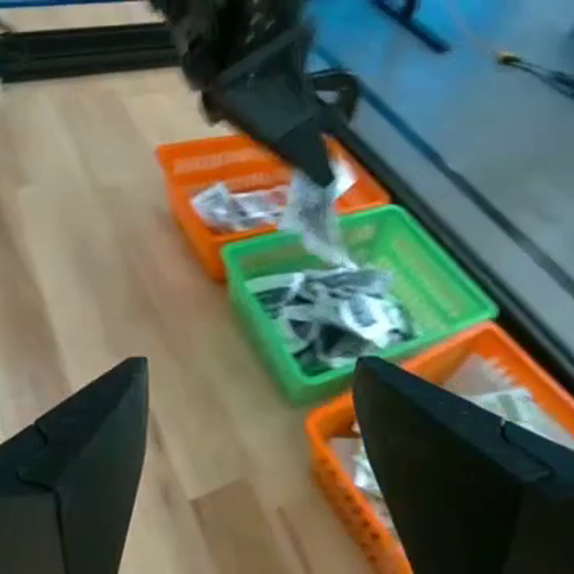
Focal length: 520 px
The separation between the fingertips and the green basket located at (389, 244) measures 13 inches.
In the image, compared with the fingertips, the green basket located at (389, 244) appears higher.
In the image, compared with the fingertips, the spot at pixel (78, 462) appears lower.
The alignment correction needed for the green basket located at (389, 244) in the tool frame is 5 inches right and 2 inches down.
